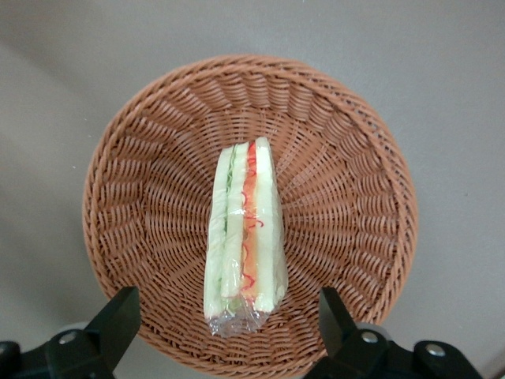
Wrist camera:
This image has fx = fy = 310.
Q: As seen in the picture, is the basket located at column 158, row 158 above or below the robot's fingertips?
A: above
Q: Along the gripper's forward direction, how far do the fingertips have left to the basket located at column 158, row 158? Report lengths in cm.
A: 15.7
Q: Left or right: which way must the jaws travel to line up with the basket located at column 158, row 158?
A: left
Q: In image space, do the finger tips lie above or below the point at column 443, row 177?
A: below
